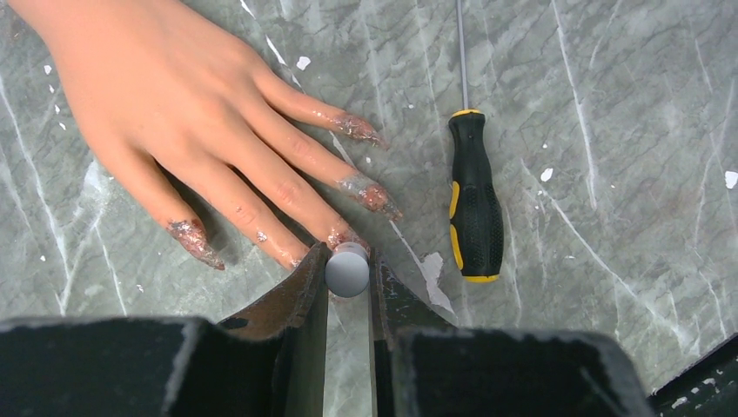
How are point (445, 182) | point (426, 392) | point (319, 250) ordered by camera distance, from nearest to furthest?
point (426, 392) → point (319, 250) → point (445, 182)

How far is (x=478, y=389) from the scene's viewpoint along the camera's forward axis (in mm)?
32

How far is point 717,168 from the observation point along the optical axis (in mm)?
208

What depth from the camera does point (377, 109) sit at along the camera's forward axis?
0.20 m

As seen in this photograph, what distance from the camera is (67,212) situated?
0.19 meters

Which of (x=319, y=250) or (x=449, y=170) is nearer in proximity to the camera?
(x=319, y=250)

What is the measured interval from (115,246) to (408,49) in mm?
182

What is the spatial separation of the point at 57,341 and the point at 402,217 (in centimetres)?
15.5

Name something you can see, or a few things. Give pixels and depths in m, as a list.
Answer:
- little grey brush cap [347,272]: 0.123 m
- nails [376,196]: 0.178 m
- screwdriver [474,208]: 0.178 m
- table [609,130]: 0.204 m

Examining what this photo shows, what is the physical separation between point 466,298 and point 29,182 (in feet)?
0.76

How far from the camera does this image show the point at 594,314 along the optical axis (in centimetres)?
20.4

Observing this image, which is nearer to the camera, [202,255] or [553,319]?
[202,255]

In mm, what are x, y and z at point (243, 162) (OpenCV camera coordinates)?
(-56, -22, 169)

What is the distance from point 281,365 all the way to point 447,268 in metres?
0.15

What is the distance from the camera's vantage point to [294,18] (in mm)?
195

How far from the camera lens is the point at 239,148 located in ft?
0.55

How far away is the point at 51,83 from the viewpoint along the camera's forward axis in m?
0.19

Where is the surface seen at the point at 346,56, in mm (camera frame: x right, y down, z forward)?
(-11, -81, 196)
